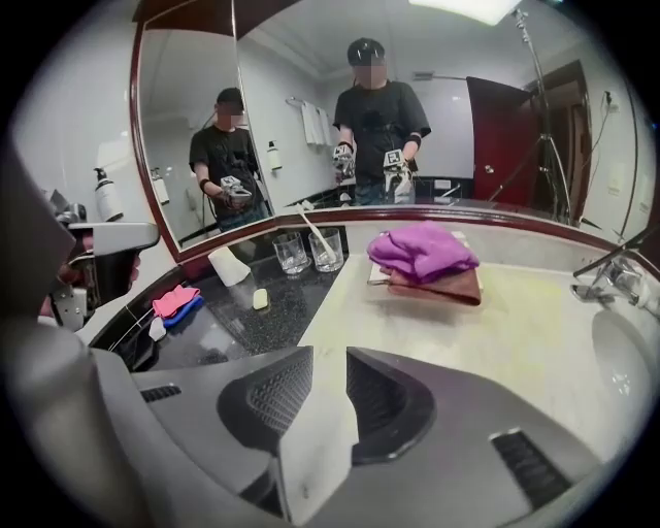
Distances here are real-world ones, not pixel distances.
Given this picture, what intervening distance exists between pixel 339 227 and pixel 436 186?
2.349 meters

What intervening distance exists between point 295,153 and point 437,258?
3.798ft

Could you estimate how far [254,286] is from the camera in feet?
1.300

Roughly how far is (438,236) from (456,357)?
0.196m

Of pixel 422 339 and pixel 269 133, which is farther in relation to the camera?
pixel 269 133

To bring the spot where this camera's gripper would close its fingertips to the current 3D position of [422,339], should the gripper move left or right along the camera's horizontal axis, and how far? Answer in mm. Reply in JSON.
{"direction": "right", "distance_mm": 141}

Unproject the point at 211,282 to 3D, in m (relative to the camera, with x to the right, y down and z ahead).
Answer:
(-0.416, 0.053, 0.458)

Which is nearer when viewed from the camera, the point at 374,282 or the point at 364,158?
the point at 374,282

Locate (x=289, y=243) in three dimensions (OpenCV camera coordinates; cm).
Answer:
(-10.4, -5.6, 36.7)

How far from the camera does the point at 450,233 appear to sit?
0.245m

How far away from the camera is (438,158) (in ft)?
5.233

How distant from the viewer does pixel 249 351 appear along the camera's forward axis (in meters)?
0.229

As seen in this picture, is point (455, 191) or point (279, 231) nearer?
point (279, 231)

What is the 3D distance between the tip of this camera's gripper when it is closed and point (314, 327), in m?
0.162

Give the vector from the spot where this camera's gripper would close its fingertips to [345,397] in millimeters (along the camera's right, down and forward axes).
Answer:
(24, 106, 49)

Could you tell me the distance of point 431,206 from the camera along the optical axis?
0.300 meters

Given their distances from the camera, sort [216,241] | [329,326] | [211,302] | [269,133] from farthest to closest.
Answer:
[269,133]
[216,241]
[211,302]
[329,326]

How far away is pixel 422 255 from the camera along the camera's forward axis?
21.5cm

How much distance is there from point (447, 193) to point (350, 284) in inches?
99.00

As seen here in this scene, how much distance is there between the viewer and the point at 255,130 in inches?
23.97

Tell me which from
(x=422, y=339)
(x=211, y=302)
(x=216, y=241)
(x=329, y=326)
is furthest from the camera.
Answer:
(x=216, y=241)

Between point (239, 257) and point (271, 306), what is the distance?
285 mm

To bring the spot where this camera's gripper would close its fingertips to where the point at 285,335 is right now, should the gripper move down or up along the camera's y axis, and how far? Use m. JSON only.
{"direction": "down", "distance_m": 0.066}

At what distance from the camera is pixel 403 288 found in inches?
8.62

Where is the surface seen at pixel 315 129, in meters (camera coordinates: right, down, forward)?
(-0.139, -1.126, 1.020)

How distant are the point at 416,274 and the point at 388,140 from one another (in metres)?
0.849

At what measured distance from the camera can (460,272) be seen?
199 mm
